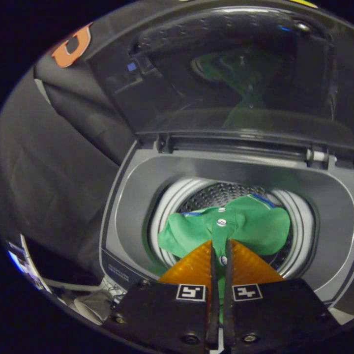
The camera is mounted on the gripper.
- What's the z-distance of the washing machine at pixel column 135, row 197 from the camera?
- 27.9 cm.
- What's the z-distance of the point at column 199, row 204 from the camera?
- 28.8 cm.
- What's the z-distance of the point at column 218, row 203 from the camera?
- 27.5 cm.
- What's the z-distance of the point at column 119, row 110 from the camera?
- 22.6 cm.
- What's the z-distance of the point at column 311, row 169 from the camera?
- 15.7 cm.
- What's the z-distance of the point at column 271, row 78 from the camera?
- 10.3 cm.
